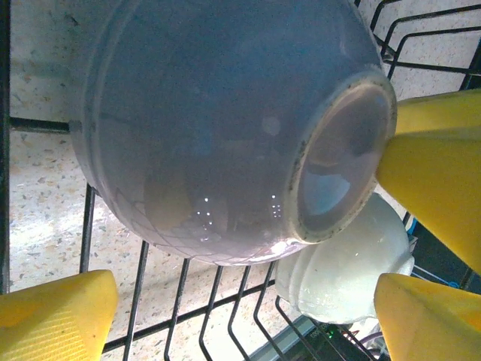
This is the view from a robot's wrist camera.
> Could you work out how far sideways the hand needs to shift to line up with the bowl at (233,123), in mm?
Looks like 3 mm to the left.
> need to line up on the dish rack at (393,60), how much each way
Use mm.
131 mm to the right and 50 mm up.
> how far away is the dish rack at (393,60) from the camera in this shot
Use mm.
It's roughly 257 mm from the lens.
